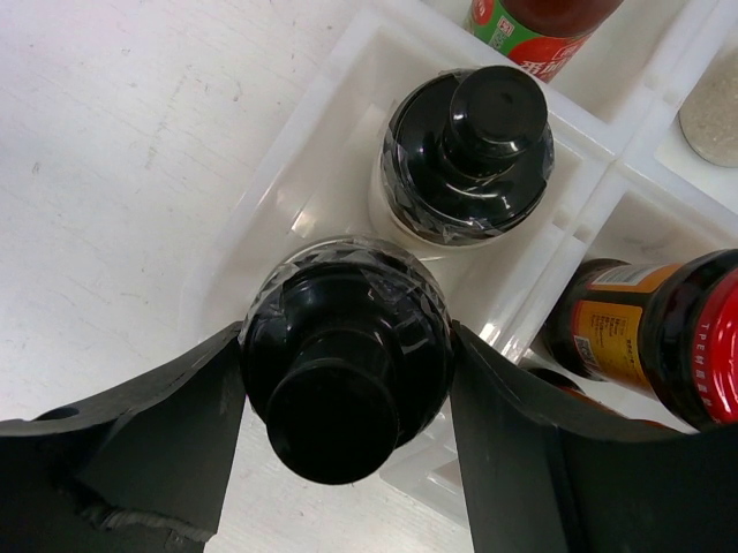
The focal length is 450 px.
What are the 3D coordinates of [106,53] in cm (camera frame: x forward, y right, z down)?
(25.4, -14.9, -13.1)

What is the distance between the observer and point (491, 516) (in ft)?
0.313

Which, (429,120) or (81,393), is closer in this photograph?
(429,120)

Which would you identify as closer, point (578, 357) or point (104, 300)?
point (578, 357)

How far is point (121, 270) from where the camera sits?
0.839 feet

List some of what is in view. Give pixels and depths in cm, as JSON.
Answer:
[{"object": "black-capped shaker", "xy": [346, 311], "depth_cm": 11.2}]

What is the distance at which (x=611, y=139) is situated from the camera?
179 mm

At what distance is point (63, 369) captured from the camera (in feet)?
0.839

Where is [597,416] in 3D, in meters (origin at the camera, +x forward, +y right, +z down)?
(0.076, 0.039, 0.023)

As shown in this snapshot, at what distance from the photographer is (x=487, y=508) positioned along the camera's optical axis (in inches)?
3.88

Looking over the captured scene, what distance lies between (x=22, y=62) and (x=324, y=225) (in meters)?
0.193

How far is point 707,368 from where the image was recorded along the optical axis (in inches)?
5.08

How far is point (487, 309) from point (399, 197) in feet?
0.215

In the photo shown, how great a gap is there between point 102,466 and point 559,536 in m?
0.068

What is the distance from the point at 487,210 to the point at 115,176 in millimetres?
217

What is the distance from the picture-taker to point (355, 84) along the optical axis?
19.6cm

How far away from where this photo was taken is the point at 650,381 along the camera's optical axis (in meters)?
0.159

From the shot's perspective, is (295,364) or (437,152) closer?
(295,364)
